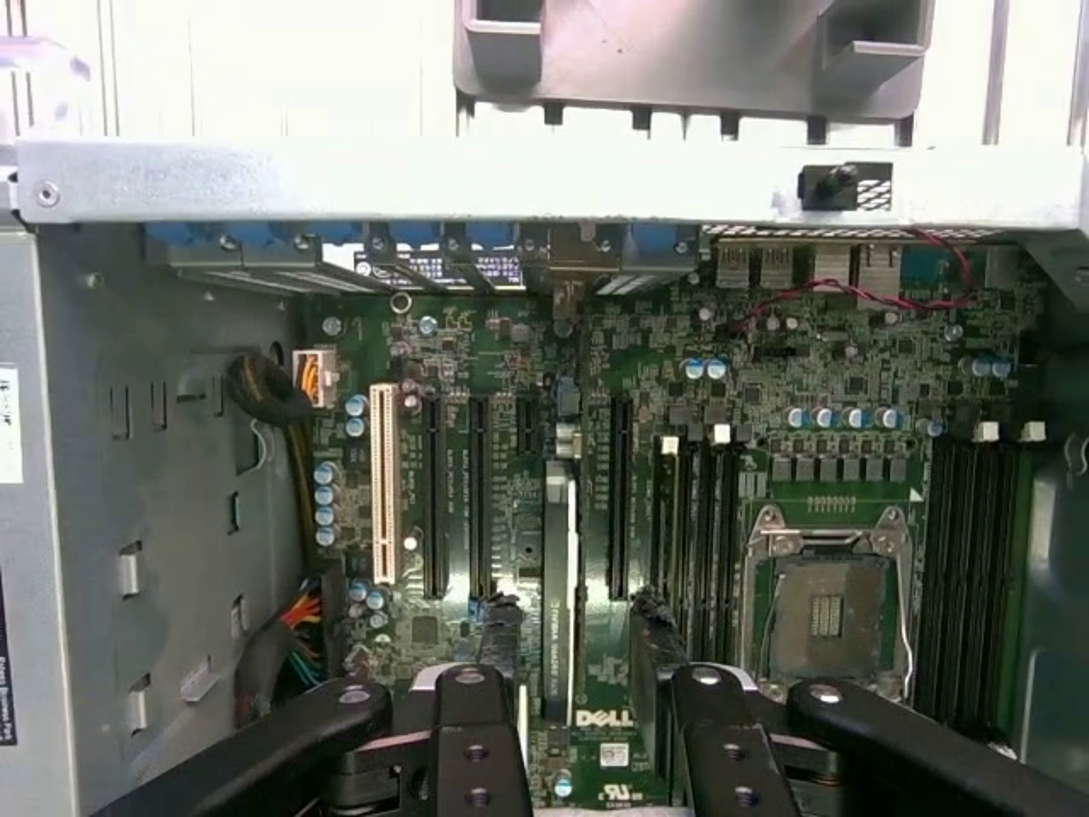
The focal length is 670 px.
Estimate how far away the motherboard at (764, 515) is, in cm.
30.0
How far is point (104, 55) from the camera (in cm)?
29.6
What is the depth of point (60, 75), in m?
0.17
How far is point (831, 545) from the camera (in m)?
0.30
